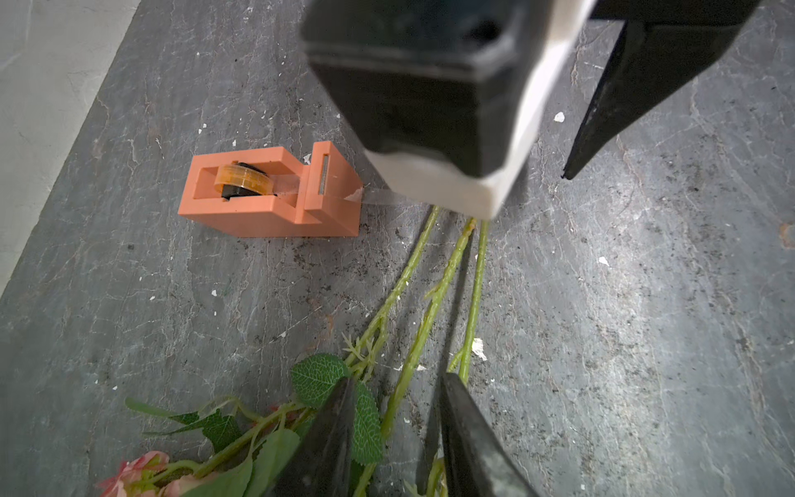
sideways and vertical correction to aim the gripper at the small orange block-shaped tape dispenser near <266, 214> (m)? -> 0.084 left and 0.020 up
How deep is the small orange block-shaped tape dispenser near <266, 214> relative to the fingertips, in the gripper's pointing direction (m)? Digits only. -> 0.104
